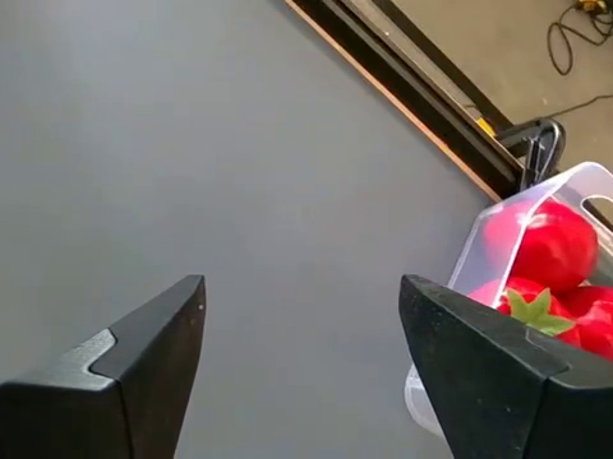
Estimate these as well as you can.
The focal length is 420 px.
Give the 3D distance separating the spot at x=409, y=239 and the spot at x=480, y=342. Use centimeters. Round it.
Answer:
Approximately 25 centimeters.
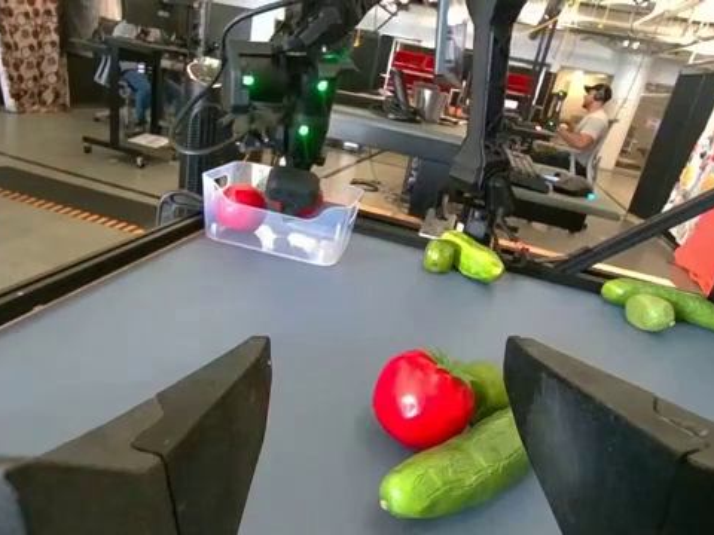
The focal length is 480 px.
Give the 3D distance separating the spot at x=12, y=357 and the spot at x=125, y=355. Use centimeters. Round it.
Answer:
Approximately 8 centimeters.
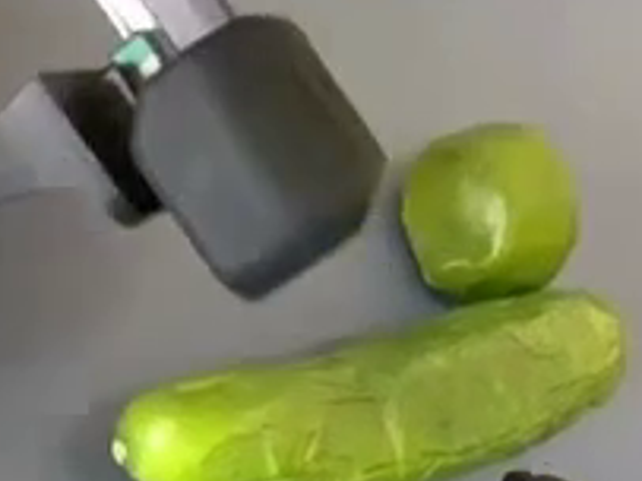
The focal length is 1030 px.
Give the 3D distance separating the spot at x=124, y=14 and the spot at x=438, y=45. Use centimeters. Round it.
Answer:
Approximately 23 centimeters.
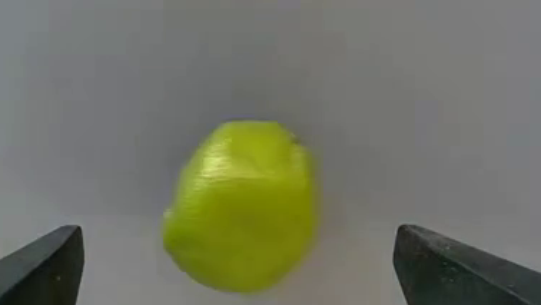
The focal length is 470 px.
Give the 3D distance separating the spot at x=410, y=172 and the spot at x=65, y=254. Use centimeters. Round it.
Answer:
Approximately 12 centimeters.
